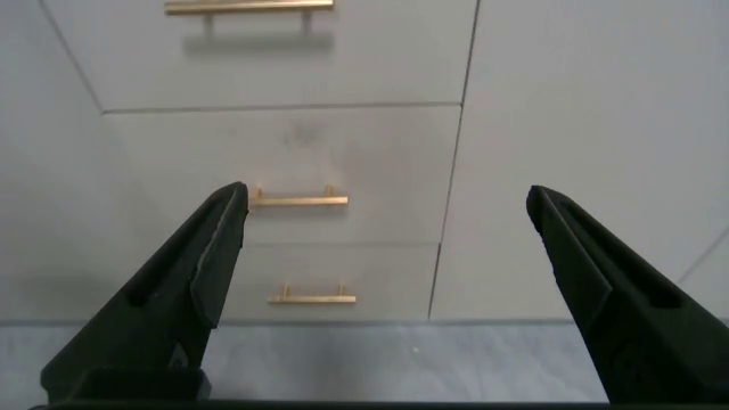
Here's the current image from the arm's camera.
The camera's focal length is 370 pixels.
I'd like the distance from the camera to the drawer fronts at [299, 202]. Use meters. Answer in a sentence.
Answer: The photo places the drawer fronts at [299, 202] at a depth of 0.479 m.
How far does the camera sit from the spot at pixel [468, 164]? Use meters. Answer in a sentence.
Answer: From where the picture was taken, the spot at pixel [468, 164] is about 0.453 m away.
